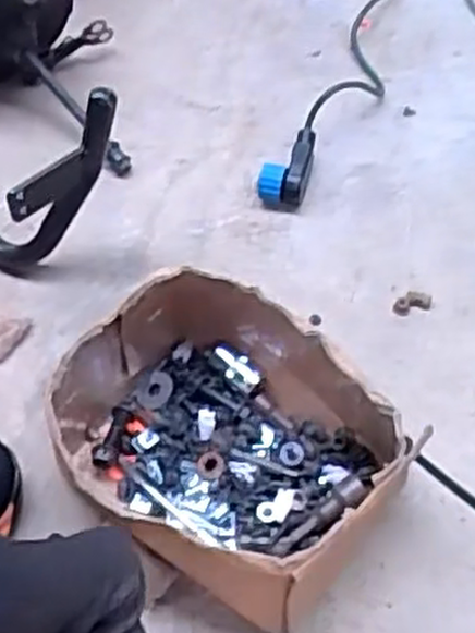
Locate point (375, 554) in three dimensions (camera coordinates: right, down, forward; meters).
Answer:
(0.087, 0.148, 0.546)

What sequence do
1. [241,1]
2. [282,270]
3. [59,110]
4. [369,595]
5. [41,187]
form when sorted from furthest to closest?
1. [241,1]
2. [59,110]
3. [282,270]
4. [41,187]
5. [369,595]

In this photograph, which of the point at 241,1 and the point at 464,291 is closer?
the point at 464,291

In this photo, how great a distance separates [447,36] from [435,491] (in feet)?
1.61

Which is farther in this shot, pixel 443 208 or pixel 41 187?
pixel 443 208

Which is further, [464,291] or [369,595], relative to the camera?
[464,291]

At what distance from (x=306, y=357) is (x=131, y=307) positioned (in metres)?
0.13

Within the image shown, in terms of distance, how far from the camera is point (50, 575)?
0.825 feet

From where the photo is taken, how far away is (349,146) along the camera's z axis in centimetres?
76.1

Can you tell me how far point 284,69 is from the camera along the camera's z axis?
82.1cm

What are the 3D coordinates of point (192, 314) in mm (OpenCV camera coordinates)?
(-32, -2, 613)

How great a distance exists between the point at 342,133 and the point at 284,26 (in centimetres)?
16.6

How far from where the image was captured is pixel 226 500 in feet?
1.85

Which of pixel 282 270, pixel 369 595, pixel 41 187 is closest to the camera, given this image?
pixel 369 595

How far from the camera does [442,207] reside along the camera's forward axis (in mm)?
712

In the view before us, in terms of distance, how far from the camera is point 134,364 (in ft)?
2.00

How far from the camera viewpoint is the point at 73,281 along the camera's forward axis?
0.69m

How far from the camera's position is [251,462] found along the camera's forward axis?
576 mm

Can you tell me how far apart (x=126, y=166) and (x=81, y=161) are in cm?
12.9

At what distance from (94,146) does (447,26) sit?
1.439 ft

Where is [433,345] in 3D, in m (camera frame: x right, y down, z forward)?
(0.146, 0.022, 0.637)

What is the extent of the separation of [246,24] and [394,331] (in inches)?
15.72

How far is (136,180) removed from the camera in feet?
2.46
